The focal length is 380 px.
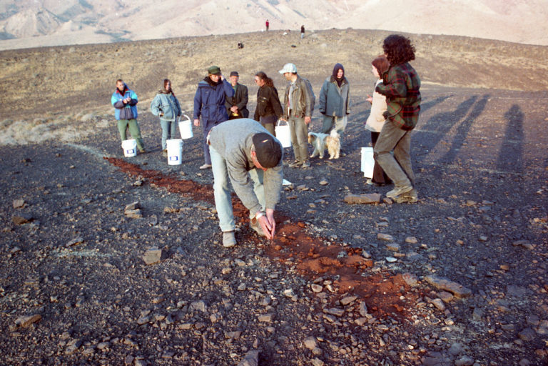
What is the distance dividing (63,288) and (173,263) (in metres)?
1.01

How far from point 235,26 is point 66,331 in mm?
73412

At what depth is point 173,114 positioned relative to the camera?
29.3 feet

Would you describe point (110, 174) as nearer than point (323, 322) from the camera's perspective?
No

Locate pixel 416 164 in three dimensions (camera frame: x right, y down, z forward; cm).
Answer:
(275, -37, 733)

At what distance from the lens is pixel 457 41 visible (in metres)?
32.3

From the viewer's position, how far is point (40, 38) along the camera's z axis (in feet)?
191

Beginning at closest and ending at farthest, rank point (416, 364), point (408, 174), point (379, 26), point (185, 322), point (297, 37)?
point (416, 364) < point (185, 322) < point (408, 174) < point (297, 37) < point (379, 26)

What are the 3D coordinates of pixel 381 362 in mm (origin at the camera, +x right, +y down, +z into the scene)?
(731, 1217, 2578)

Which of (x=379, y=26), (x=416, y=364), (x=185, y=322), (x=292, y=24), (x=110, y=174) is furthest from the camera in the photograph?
(x=292, y=24)

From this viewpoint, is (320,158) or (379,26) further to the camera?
(379,26)

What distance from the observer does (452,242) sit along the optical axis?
4078mm

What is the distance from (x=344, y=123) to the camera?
8.04 m

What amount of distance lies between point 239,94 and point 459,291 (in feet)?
18.2

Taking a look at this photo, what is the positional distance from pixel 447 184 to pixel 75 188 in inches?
249

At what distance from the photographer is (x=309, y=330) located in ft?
9.52

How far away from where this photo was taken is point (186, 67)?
28.1m

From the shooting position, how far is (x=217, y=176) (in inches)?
154

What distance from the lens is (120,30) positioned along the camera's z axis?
236ft

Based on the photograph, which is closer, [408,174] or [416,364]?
[416,364]

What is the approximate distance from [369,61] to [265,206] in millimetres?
27378

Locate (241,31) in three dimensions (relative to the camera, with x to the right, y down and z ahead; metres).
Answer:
(-5.78, -27.00, 67.44)

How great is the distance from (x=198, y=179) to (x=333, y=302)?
4.43m
